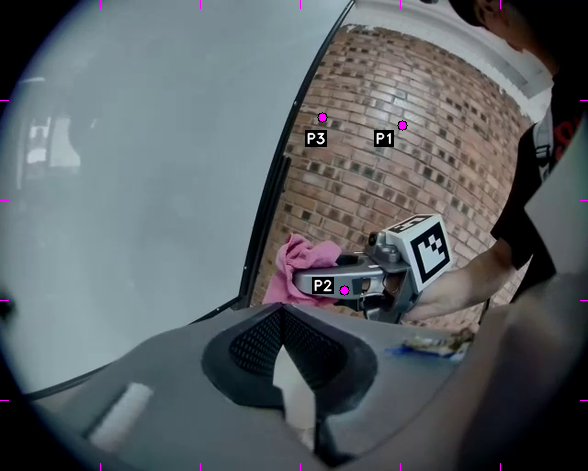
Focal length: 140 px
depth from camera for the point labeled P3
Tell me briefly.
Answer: It's roughly 584 millimeters from the lens.
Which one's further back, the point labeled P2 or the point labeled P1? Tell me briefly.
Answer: The more distant is the point labeled P1.
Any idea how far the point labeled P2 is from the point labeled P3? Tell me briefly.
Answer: approx 799 millimeters
